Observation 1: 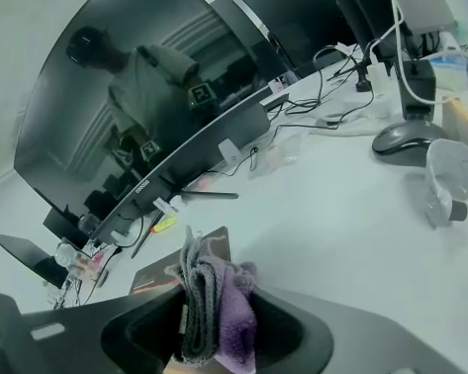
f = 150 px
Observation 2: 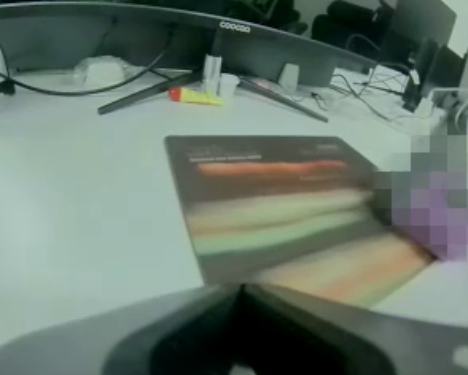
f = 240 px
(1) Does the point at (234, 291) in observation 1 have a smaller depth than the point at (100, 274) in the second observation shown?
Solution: yes
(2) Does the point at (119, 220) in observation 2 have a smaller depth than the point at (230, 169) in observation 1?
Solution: yes
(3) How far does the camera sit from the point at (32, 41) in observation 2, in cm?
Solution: 27.6 cm
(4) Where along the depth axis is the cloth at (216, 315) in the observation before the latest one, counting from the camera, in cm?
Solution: 7.2 cm
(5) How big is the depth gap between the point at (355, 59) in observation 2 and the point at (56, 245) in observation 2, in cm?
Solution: 26.3 cm
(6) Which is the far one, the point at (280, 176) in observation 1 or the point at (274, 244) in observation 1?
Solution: the point at (280, 176) in observation 1
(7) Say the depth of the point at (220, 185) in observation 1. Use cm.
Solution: 31.4 cm
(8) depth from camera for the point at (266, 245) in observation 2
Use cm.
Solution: 14.8 cm
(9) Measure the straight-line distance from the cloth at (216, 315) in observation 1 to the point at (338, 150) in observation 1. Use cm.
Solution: 23.5 cm
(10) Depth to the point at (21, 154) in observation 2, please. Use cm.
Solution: 16.6 cm
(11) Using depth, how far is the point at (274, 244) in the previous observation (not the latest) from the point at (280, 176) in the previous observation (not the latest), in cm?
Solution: 11.1 cm
